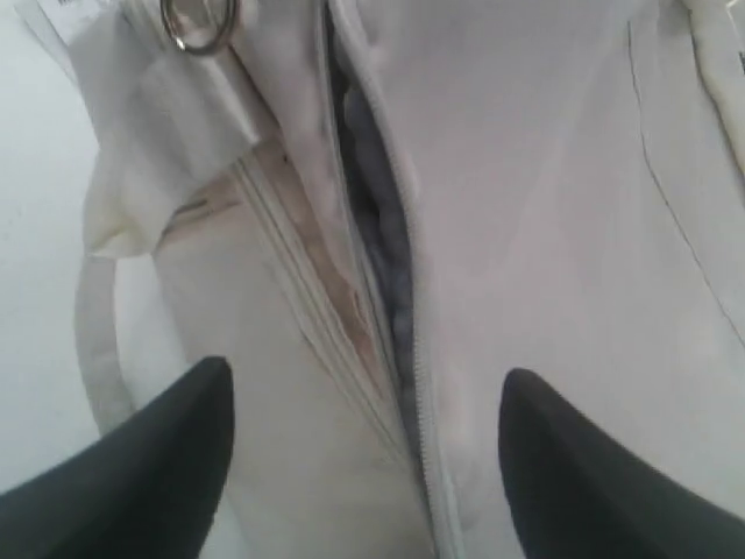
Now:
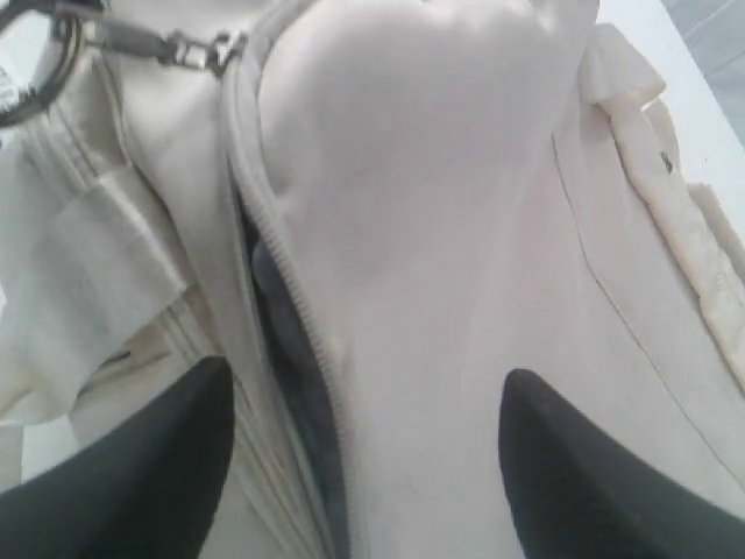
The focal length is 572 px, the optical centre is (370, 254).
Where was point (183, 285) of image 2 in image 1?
[255, 139]
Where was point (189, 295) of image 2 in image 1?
[259, 150]
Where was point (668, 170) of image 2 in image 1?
[743, 71]
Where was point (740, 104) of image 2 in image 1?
out of view
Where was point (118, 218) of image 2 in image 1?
[201, 74]
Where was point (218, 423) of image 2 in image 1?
on the gripper
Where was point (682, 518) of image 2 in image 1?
on the gripper
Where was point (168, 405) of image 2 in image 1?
on the gripper
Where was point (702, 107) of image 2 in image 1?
out of view
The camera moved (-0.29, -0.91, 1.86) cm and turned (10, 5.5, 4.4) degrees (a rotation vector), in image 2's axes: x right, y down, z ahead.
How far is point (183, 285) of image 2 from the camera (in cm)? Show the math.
Match in image 1: (255, 139)
Lens distortion: small
Without the rotation = (255, 139) rotated by (-10, -5.5, -4.4) degrees = (194, 250)
Parallax in y = 250 - 285 = -35 px
Pixels from centre = 250 - 254 = -4 px
Depth = (focal length * move down - pixels from centre * move ahead) / parallax = (572 * (-0.91) - (-4) * 1.86) / (-35) = (-520.52 - (-7.44)) / (-35) = -513.08 / (-35) = 14.7 cm
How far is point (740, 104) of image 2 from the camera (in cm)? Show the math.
Match in image 1: out of view, so can't triangulate
Depth ~ 55.4 cm
